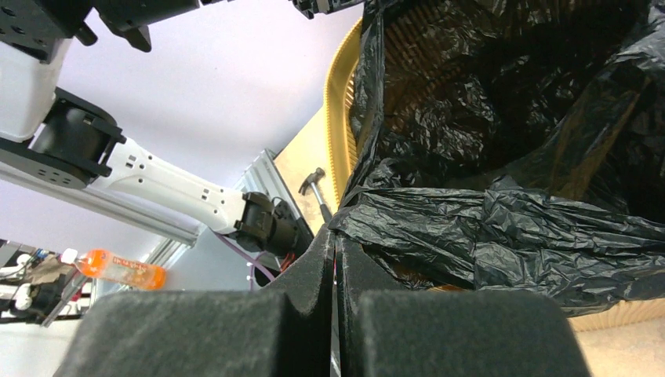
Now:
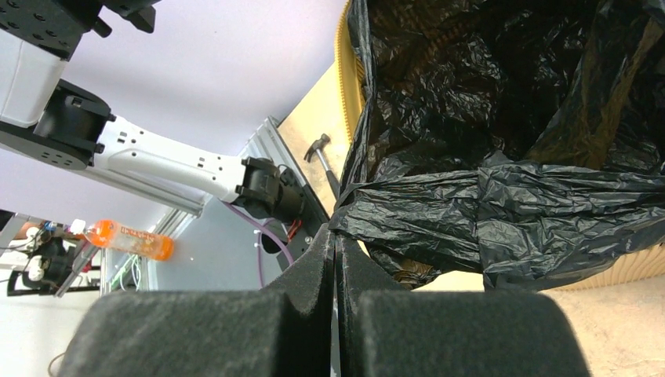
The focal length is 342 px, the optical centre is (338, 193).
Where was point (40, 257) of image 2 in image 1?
[29, 285]
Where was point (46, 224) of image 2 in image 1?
[38, 251]
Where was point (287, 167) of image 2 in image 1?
[282, 200]
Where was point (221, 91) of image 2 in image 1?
[219, 124]
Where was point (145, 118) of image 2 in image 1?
[143, 149]
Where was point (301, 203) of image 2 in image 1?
[295, 237]
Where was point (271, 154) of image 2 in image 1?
[267, 186]
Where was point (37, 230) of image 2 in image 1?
[28, 257]
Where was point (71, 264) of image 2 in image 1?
[61, 292]
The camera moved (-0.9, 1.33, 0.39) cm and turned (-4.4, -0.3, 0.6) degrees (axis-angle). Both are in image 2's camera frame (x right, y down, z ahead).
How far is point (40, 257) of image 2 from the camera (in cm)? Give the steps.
Same point in image 1: (29, 285)
Lens distortion: small
Without the rotation = (29, 285) rotated by (4.4, 0.3, -0.6) degrees = (38, 260)
Shift in y = 260 - 257 = 3 px, too small to triangulate
Depth ~ 131.3 cm
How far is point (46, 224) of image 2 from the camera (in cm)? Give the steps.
Same point in image 1: (38, 251)
Lens distortion: small
Without the rotation = (38, 251) rotated by (4.4, 0.3, -0.6) degrees = (45, 227)
Shift in y = 227 - 224 = 3 px, too small to triangulate
Depth ~ 126.4 cm
